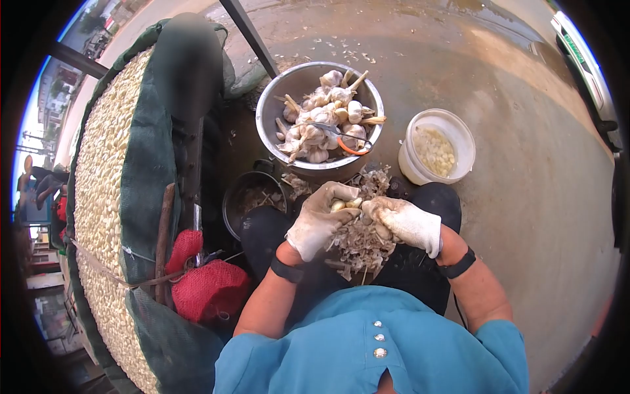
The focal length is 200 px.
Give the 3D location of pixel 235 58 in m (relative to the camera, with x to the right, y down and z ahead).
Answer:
(-0.572, -0.947, 1.003)

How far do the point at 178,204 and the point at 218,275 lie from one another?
189 millimetres

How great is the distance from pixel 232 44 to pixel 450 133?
1.491m

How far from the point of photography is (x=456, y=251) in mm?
236

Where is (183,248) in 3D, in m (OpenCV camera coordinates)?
(-0.301, 0.103, 0.354)

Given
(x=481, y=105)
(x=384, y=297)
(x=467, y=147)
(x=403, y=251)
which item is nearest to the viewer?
(x=384, y=297)

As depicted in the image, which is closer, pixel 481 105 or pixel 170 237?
pixel 170 237

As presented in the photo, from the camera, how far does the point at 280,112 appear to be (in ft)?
1.779

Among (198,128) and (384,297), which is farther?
(198,128)

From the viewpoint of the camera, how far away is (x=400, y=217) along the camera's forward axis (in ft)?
0.883

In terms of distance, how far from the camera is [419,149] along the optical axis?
2.407 feet

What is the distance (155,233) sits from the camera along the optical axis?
0.325m

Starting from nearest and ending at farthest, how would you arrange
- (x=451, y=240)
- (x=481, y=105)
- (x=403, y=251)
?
(x=451, y=240) < (x=403, y=251) < (x=481, y=105)

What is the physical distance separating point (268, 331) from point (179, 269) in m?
0.245

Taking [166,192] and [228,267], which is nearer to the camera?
[166,192]

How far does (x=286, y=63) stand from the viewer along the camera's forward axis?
2.944 feet

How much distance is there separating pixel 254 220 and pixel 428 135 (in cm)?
71.9

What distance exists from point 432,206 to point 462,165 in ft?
1.342

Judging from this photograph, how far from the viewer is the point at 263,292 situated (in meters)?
0.305

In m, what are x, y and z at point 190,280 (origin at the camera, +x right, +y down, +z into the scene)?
(-0.272, 0.165, 0.327)

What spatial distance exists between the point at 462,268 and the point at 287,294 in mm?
286

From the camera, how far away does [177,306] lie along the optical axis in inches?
11.79

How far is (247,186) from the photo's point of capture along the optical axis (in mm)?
852
